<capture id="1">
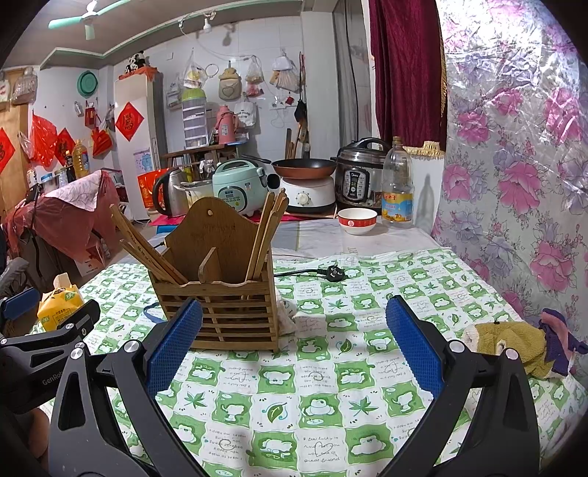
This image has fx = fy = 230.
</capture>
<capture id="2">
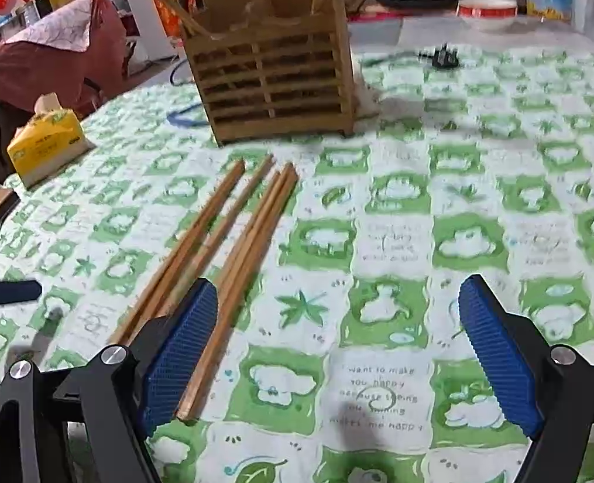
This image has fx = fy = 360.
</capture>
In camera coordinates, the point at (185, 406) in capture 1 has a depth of 18.1 centimeters.
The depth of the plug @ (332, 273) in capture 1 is 42.5 centimeters.
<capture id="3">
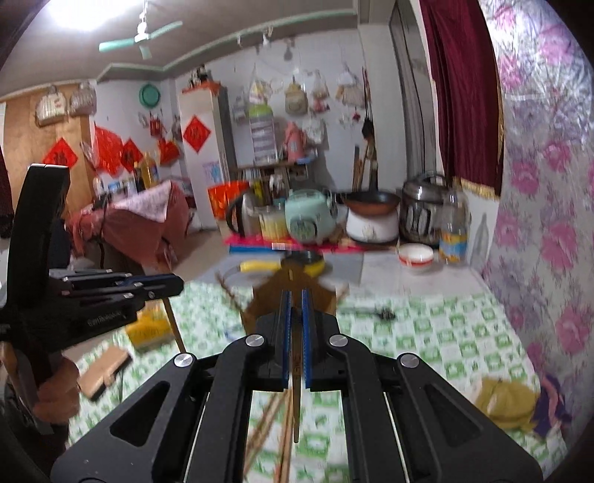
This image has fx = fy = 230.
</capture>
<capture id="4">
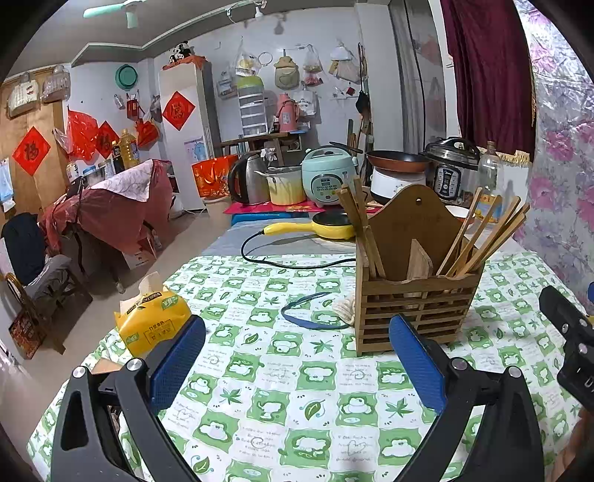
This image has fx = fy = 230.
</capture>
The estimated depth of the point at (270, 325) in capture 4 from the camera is 32.7 centimeters.
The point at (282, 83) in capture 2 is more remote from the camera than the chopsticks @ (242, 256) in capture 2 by 7.2 centimeters.
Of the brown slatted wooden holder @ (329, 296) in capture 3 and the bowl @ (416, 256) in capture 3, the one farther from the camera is the bowl.
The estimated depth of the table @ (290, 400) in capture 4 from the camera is 21.4 centimeters.
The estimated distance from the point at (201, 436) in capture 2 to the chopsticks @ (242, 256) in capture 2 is 11.5 centimeters.
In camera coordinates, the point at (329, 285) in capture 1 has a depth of 41.2 centimeters.
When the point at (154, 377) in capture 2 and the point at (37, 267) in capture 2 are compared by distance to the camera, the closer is the point at (154, 377) in capture 2.
